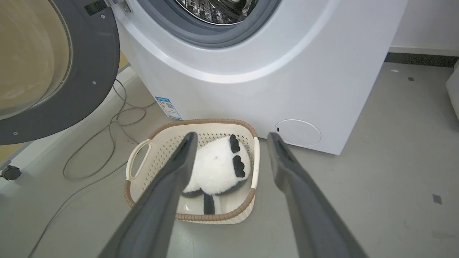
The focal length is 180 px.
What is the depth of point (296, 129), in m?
0.444
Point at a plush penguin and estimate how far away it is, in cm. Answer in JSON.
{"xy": [222, 167], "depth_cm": 41.0}
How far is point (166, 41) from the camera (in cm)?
42.5
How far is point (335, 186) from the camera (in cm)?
44.0
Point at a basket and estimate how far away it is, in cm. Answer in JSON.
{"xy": [212, 129], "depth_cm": 48.5}
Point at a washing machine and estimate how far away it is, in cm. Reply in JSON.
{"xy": [270, 63], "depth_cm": 35.1}
